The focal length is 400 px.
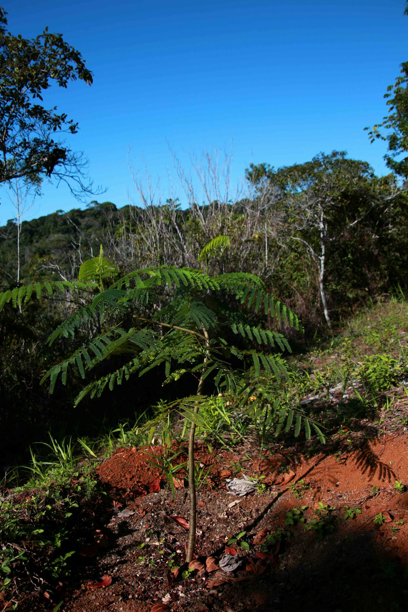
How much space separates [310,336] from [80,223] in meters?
9.32

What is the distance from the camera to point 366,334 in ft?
18.2

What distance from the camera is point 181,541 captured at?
7.89 ft

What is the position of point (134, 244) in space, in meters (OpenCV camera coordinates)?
(-1.19, -1.04, 6.89)

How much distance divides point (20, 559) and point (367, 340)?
435 cm

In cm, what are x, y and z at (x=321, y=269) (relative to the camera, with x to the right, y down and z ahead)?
(218, -68, 750)

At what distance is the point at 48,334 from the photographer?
509cm

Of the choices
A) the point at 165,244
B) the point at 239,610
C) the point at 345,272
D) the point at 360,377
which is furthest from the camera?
the point at 345,272

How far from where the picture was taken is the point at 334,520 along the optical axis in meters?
2.20

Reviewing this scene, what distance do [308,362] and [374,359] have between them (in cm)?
129

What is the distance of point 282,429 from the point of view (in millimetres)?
3262

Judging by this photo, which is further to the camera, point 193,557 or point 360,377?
point 360,377

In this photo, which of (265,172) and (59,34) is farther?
(265,172)

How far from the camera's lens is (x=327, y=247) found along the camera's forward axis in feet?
26.2

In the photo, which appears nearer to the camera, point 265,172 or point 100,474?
point 100,474

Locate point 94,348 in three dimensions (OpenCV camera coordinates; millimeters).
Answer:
(-485, 185, 1783)

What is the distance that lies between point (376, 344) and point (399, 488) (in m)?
2.86

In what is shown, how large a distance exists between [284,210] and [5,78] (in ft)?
16.8

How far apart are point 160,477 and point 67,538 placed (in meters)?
0.82

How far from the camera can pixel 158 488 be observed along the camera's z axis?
2.92 metres

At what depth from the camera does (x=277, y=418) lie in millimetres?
2393

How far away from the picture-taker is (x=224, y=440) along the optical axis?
3316mm

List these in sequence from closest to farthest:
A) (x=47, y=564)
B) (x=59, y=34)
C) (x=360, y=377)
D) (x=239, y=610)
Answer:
(x=239, y=610) → (x=47, y=564) → (x=360, y=377) → (x=59, y=34)
